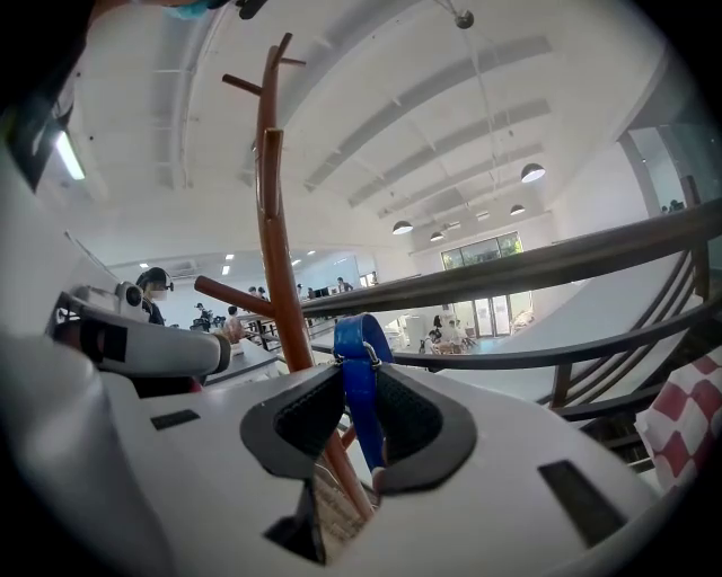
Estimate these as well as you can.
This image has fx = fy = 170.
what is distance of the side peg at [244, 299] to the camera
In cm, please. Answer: 15.2 cm.
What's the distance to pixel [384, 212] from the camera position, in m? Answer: 5.247 m.
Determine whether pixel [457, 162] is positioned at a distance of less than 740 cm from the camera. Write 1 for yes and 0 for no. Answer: 1
